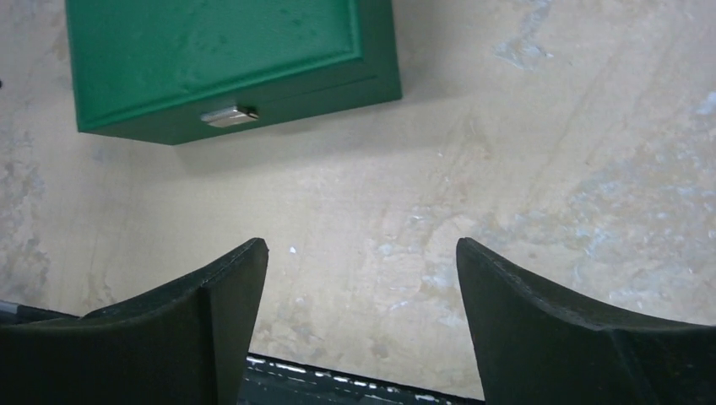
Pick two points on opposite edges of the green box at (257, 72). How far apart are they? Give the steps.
Actual size ≈ 23.6 cm
Edges: (73, 72), (398, 72)
Apparent size = 398 - 73 = 325 px
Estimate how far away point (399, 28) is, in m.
0.272
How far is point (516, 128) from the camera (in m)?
0.248
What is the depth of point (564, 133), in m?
0.239
